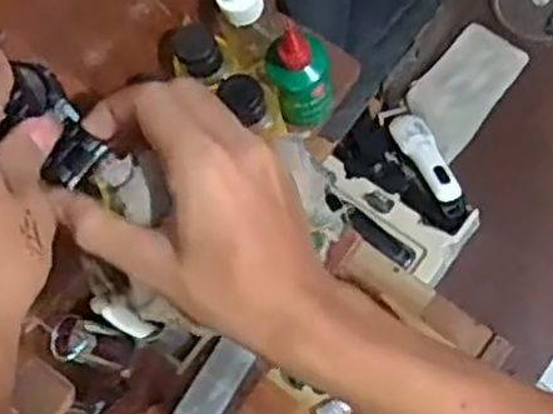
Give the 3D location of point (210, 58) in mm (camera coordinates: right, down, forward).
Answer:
(-40, -93, 523)

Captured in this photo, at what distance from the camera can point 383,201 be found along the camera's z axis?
1035mm

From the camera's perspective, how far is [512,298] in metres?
1.075

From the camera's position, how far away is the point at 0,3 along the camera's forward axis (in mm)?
398

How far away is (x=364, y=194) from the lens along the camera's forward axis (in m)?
1.038

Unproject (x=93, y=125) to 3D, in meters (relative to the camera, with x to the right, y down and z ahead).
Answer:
(-0.079, -0.035, 0.367)

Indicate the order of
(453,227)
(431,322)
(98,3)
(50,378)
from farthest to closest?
(453,227) → (431,322) → (50,378) → (98,3)

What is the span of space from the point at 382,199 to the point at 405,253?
78 millimetres

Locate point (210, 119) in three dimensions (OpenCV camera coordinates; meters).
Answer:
(-0.026, -0.036, 0.343)

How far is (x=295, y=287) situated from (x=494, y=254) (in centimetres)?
81.8

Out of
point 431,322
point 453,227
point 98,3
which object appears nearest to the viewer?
point 98,3

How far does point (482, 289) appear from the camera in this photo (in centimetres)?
109.9

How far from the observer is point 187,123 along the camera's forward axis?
336mm

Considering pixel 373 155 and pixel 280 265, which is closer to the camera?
pixel 280 265

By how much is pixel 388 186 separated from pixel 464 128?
0.460 feet

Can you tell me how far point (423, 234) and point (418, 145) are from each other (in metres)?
0.119

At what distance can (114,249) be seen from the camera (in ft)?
1.139

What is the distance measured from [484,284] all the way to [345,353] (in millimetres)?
815

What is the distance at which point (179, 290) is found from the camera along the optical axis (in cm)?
33.6

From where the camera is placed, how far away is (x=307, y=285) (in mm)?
338

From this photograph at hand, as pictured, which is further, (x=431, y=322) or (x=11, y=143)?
(x=431, y=322)

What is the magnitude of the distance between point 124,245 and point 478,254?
83.8 cm
